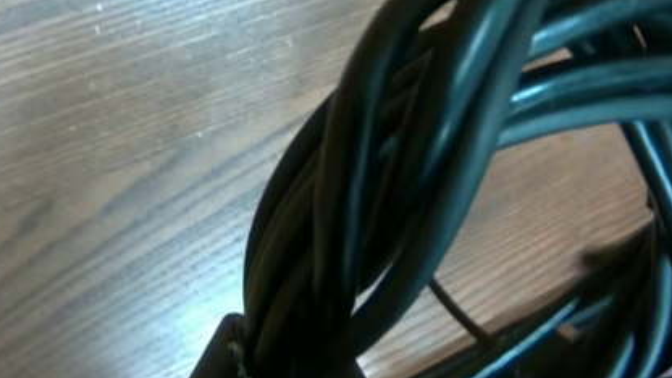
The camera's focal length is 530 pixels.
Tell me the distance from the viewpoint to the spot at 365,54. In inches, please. about 2.9in
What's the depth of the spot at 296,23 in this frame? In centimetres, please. about 27.8cm
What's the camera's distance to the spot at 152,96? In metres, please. about 0.262m
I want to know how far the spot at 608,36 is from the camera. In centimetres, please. about 8.4cm
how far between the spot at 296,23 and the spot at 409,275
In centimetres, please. about 22.5cm
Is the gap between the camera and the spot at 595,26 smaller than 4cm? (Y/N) N
